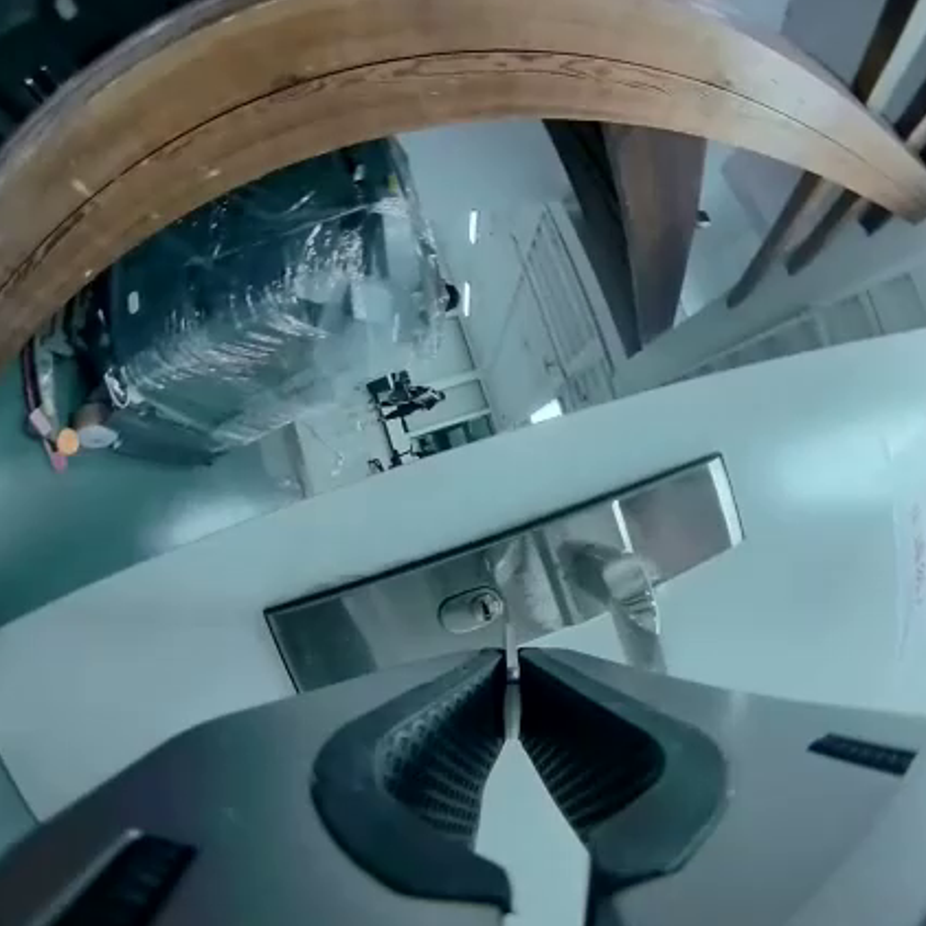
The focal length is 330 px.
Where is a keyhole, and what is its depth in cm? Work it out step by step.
Pixel: (470, 611)
Edges: (439, 621), (501, 600)
Apparent span = √((501 - 439)² + (621 - 600)²) = 65 px
Actual span ≈ 4.0 cm
Depth = focal length · actual span / apparent span = 330 · 4.0 / 65 = 20.3 cm
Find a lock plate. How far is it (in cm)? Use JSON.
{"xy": [378, 628], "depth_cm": 18.5}
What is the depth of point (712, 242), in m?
2.756
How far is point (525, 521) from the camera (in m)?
0.206
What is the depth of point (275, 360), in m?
0.682
